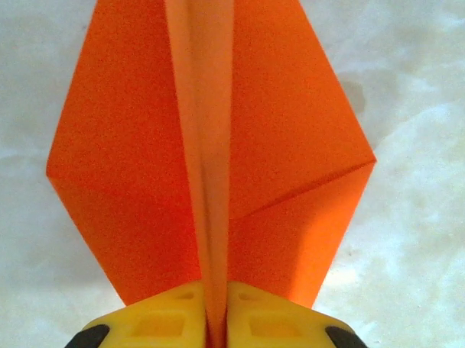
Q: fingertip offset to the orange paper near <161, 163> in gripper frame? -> 1.6 cm left, 4.0 cm up, 1.0 cm forward
